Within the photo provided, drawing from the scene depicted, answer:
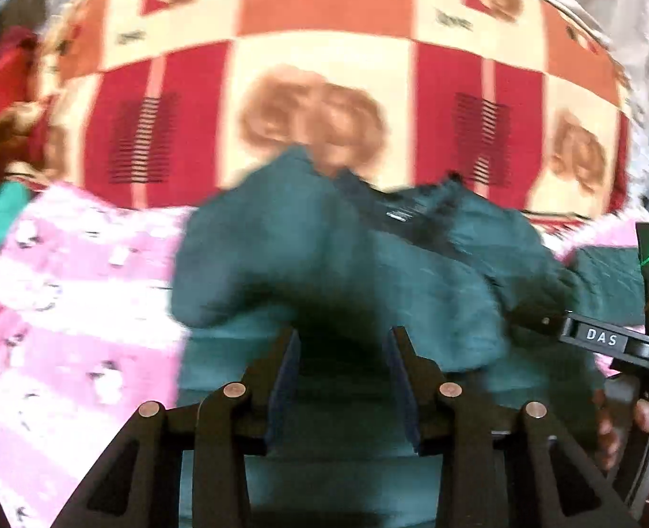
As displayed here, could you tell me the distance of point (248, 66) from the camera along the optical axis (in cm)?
33.0

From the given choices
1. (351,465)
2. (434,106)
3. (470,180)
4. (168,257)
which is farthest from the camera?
(470,180)

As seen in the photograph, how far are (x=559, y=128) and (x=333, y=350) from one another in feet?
1.79

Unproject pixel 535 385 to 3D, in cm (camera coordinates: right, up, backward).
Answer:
(19.8, -11.8, -20.7)

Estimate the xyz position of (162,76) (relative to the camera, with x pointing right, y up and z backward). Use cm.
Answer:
(-25.7, 28.5, -33.2)

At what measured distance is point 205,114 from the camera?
0.35 meters

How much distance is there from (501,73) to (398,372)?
0.49 m

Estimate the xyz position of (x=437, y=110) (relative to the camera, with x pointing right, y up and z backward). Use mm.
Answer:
(159, 221, -356)

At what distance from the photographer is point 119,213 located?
35.2cm

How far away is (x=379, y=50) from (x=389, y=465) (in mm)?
464

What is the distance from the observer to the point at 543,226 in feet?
1.35

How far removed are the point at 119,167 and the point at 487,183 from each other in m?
0.57

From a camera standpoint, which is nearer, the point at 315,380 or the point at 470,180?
the point at 315,380

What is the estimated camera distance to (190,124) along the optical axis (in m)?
0.35

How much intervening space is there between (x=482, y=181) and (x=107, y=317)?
1.710 ft

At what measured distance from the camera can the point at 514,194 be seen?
1.307 ft

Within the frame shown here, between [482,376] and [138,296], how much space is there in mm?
332

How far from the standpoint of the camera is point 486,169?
15.20 inches

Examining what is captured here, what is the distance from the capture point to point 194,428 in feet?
0.22

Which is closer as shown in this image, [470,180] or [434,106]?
[434,106]

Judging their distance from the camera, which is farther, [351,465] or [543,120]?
[543,120]

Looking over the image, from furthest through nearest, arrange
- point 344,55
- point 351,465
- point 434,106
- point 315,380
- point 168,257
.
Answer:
point 434,106
point 344,55
point 168,257
point 315,380
point 351,465

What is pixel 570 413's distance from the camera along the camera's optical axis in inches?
7.09
